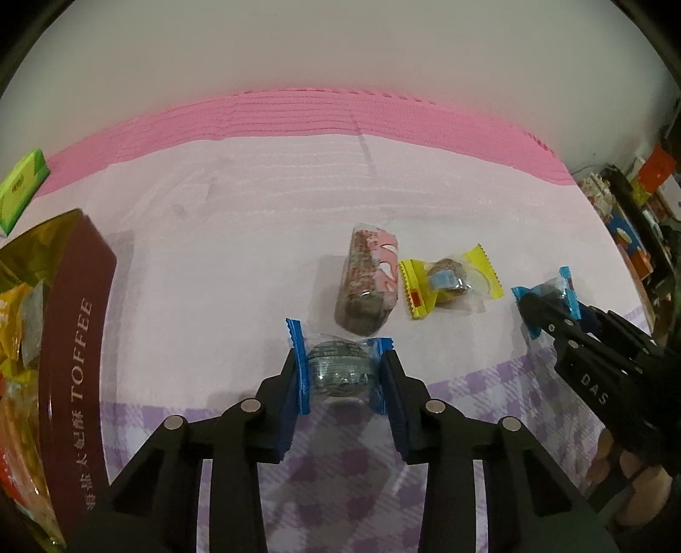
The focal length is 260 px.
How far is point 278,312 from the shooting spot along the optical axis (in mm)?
134

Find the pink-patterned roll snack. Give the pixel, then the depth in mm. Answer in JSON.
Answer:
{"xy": [368, 281], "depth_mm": 113}

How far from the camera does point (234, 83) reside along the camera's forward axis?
0.834 feet

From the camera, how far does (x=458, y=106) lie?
1.034 ft

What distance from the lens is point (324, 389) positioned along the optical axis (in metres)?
0.103

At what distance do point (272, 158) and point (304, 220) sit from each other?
0.081 meters

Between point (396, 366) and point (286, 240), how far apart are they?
100 millimetres

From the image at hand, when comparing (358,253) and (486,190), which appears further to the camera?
(486,190)

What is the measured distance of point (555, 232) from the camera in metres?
0.210

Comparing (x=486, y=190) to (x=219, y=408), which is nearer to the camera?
(x=219, y=408)

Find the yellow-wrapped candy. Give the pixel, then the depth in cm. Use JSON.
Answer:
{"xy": [447, 281], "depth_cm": 13.3}

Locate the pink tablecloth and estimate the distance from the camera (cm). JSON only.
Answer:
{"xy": [256, 213], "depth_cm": 16.5}

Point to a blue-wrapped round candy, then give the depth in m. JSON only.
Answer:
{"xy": [339, 374], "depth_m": 0.104}

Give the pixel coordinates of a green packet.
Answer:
[21, 187]

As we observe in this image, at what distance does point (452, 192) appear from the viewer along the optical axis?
0.204 m

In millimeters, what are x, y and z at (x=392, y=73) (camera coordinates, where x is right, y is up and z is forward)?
(71, 300, 271)

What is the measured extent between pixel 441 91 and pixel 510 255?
29.7 cm

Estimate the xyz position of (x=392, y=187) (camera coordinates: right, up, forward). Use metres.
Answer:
(0.040, 0.079, 0.193)

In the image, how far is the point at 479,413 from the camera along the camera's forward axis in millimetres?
115

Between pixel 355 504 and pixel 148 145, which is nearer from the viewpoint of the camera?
pixel 355 504

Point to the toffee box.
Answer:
(81, 362)

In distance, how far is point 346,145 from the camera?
217mm

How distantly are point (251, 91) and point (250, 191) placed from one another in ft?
0.746
